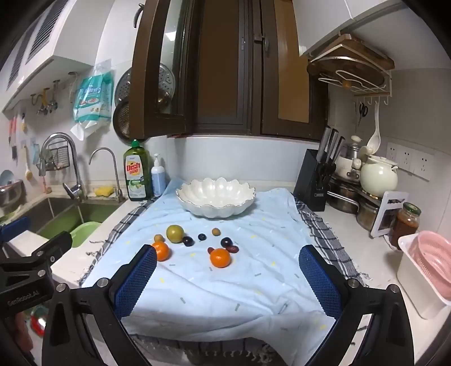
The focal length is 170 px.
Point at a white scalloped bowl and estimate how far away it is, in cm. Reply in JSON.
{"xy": [210, 198], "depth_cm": 69.0}
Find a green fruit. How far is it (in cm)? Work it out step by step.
Location: (174, 233)
Edge pixels: (166, 232), (184, 235)
Size in the image = √((184 − 166)² + (235 − 232)²) = 18 px
Actual size ≈ 4.6 cm
Distance = focal length × actual size / size in the image = 170 × 4.6 / 18 = 43.4 cm
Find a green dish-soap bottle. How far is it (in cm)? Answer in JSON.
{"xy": [138, 181], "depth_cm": 63.3}
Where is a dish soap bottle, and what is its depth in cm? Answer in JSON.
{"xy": [158, 182], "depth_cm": 68.0}
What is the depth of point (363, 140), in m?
0.546
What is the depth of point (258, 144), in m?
0.706
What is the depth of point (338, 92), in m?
0.597
